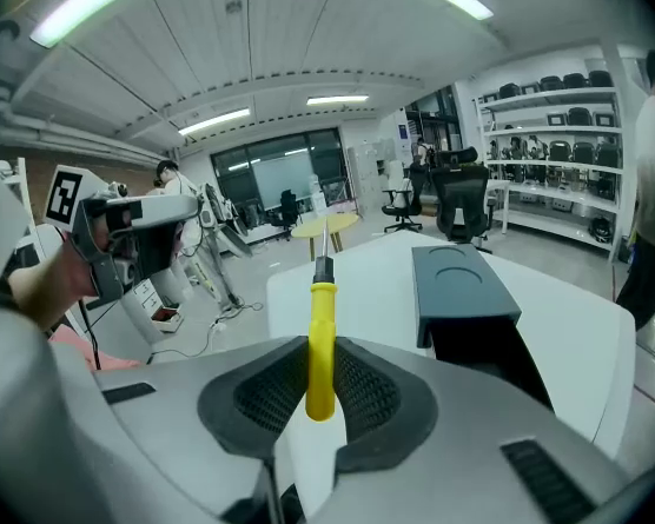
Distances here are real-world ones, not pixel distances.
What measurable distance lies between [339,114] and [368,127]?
884 millimetres

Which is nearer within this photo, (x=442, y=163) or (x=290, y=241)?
(x=442, y=163)

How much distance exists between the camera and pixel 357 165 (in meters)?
4.178

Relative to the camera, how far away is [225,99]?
5.840ft

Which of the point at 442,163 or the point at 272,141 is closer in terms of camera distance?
the point at 442,163

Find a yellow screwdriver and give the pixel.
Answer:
(321, 310)

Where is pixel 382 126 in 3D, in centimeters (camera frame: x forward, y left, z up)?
(429.7, -163.8, 392.8)

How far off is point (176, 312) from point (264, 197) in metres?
3.483

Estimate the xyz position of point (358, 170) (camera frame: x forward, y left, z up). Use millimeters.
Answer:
(4235, -821, 2364)

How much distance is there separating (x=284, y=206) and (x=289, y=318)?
425.2cm

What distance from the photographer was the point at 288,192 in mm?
4194

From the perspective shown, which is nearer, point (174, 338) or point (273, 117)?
point (174, 338)

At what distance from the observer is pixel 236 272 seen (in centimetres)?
299.0

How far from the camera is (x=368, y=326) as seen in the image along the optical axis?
33.3cm

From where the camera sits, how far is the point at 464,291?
0.247 meters

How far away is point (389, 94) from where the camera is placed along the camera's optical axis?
9.974ft

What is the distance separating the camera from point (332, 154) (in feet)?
14.609

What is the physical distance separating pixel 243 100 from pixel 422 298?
3862 mm
